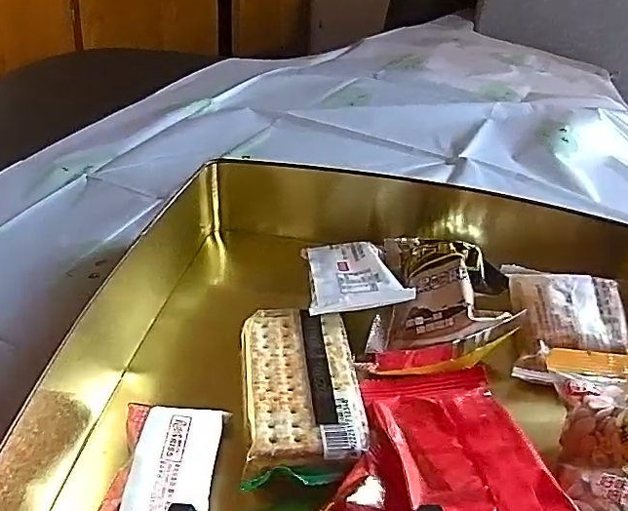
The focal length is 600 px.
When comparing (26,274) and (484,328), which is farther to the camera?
(26,274)

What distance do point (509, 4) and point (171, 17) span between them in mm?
612

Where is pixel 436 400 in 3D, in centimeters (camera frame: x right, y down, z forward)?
(5.1, 5.9, 24.0)

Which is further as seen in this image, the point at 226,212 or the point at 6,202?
the point at 6,202

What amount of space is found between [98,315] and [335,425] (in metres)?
0.11

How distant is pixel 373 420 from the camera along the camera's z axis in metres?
0.23

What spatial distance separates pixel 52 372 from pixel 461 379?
0.575ft

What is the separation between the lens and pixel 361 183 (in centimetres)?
34.9

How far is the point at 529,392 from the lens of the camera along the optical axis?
0.27m

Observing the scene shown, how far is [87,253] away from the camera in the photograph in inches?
14.14

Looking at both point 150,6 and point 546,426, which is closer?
point 546,426

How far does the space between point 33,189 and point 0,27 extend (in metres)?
0.47

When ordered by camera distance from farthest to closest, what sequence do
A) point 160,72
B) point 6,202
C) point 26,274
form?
point 160,72 → point 6,202 → point 26,274

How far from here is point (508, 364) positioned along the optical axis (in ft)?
0.93

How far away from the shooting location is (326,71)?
66.4 centimetres

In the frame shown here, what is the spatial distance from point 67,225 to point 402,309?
0.776 feet

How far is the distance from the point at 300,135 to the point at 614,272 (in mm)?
280

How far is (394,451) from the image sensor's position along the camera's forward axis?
20.8cm

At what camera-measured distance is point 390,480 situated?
0.642ft

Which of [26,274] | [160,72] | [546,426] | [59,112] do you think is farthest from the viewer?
[160,72]

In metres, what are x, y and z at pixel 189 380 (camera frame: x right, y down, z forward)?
(-0.059, 0.058, 0.274)

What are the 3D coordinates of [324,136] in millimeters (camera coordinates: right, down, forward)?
(9, -102, 504)

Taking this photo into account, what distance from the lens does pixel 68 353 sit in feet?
0.73
